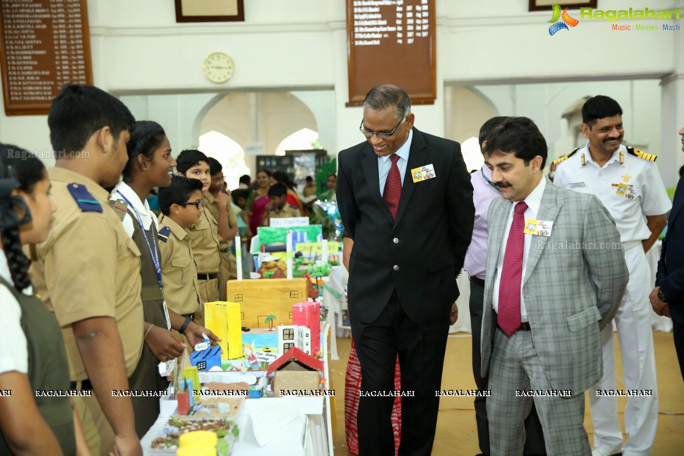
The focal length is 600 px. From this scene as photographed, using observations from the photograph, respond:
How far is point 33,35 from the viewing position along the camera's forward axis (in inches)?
237

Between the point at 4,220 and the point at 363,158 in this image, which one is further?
the point at 363,158

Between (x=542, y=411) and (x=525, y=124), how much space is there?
40.7 inches

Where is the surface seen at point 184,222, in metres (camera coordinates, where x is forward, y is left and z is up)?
(3.29, 0.86, 0.03)

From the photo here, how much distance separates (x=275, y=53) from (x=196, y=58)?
808 millimetres

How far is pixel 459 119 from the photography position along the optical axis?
19000 millimetres

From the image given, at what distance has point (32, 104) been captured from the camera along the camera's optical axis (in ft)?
20.1

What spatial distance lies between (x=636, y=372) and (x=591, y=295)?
1211 mm

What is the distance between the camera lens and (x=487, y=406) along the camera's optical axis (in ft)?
7.57

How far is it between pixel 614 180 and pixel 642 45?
3563 millimetres

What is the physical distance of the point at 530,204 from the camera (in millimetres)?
2191

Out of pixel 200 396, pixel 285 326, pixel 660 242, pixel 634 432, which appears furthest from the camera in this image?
pixel 660 242

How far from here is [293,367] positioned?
2.10 metres

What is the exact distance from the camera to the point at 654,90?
465 inches

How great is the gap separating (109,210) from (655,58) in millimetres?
6083

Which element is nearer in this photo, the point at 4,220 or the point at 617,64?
the point at 4,220

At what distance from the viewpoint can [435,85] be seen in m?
6.01

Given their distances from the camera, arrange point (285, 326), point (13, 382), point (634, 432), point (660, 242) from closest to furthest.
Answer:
point (13, 382) < point (285, 326) < point (634, 432) < point (660, 242)

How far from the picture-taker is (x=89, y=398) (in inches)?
69.9

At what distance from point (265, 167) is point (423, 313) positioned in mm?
13196

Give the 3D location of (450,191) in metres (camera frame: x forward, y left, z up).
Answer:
(2.52, -0.46, 0.15)

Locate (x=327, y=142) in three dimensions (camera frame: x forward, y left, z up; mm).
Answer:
(13727, 333, 1953)
